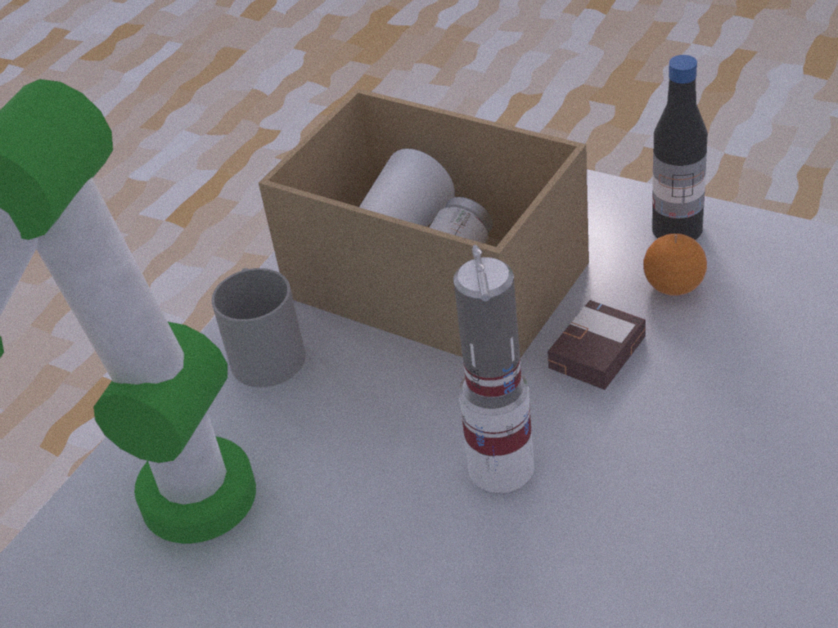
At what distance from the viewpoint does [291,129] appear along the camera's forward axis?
309.3 cm

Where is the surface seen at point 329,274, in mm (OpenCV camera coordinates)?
(-101, -45, 1466)

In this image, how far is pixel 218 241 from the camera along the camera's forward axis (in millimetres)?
2807

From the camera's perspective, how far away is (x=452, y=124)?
4.890 ft

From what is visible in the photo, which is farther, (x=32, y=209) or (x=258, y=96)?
(x=258, y=96)

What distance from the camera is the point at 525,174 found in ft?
4.858

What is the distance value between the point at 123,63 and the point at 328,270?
214.1 centimetres

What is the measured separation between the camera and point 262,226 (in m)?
2.828

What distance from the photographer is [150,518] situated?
1.273m

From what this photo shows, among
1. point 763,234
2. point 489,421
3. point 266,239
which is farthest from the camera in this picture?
point 266,239

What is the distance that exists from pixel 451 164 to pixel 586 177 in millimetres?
175

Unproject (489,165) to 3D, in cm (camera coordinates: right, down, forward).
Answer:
(8.2, -17.1, 150.1)

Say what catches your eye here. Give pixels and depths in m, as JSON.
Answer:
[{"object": "bottle", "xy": [679, 156], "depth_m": 1.450}, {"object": "cup", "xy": [411, 188], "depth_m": 1.468}]

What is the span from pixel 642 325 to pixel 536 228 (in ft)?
0.540

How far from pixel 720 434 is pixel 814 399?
10.9 cm

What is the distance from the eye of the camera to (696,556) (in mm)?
1210

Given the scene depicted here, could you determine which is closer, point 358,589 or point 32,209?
point 32,209

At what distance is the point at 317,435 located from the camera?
137.3cm
